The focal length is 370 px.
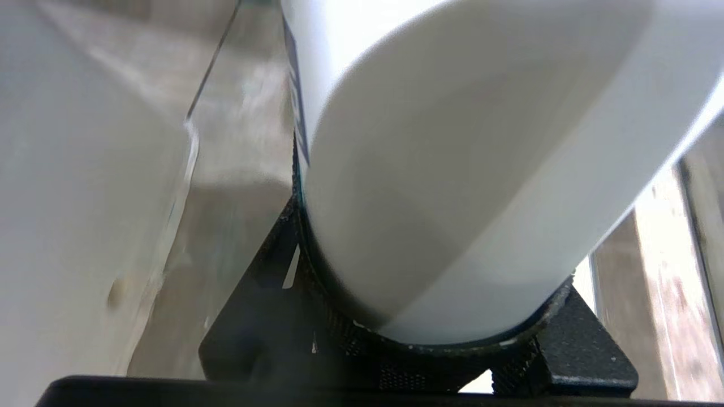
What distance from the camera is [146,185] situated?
250 millimetres

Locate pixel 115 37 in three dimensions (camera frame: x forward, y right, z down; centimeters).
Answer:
(28.7, -19.5, -12.9)

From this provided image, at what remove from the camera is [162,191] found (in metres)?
0.26

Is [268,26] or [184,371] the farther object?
[268,26]

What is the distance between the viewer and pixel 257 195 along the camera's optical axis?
26.7 cm

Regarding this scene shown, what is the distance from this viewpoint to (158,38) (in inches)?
11.47

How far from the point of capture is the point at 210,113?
27.9cm

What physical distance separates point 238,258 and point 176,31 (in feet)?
0.64

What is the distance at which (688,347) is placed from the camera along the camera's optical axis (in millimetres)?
215

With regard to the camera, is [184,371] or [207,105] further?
[207,105]

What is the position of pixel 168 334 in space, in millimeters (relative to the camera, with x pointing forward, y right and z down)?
(221, -118, 82)

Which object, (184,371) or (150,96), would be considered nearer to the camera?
(184,371)

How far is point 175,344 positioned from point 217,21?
0.25 meters

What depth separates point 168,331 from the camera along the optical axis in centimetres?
22.2

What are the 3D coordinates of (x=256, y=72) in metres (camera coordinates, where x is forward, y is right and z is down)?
(0.294, -0.085, -0.103)

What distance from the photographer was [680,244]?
9.34 inches

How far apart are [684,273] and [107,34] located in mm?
448

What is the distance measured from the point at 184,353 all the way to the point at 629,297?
294mm

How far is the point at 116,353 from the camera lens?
8.25 inches

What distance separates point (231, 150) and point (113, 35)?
135 millimetres

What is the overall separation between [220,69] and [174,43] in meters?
0.04
